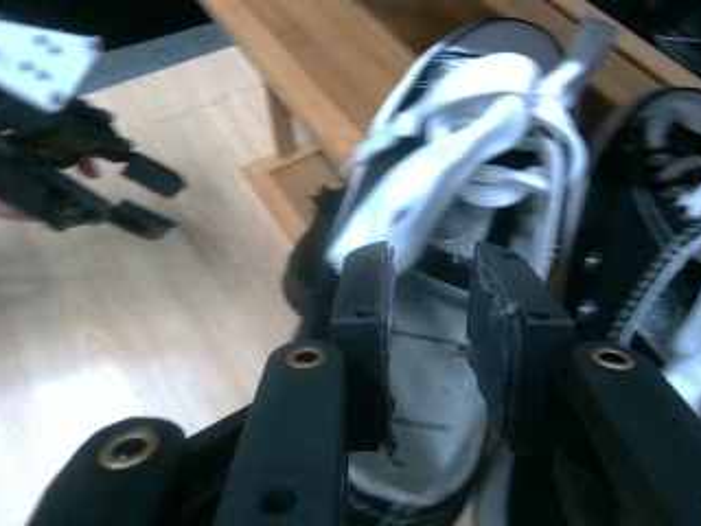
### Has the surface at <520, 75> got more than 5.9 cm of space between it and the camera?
Yes

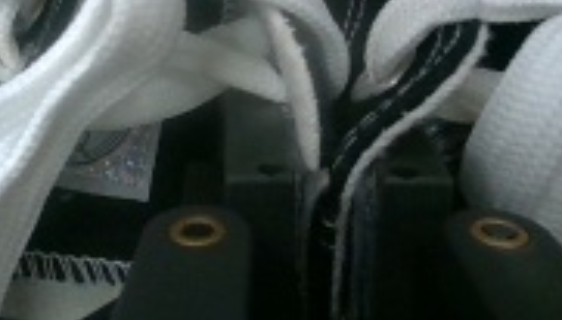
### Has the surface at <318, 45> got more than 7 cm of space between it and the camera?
Yes

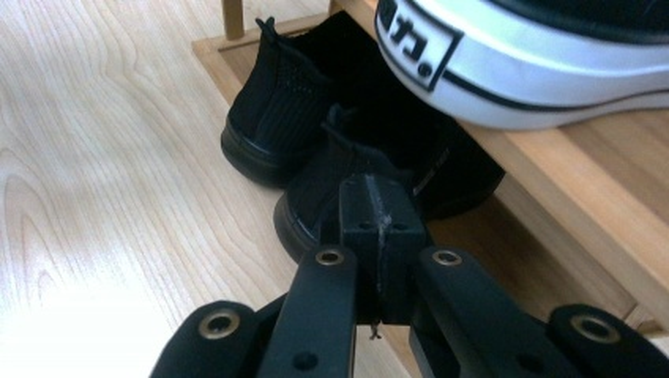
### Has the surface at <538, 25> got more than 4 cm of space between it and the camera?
Yes

